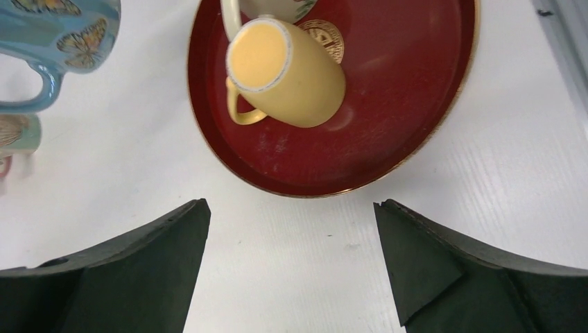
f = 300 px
(1) How far is the red tray at [409, 38] in front of your fingers, counting only the direction they point (metres)? Return JSON.
Solution: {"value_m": 0.19}
(2) how far is the hand from the blue mug at [57, 32] at the finger tips
In metres, please. Return JSON.
Solution: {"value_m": 0.21}
(3) What direction, left or right, puts the gripper in line with the red tray at [409, 38]? Return JSON.
Solution: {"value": "right"}
